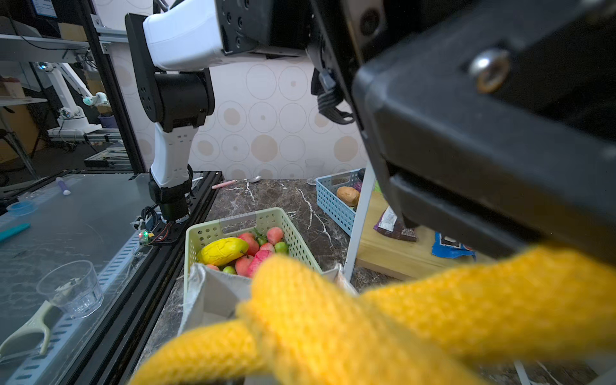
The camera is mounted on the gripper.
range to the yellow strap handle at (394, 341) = 4.1 cm
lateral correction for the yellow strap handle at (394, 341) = right: 1.7 cm
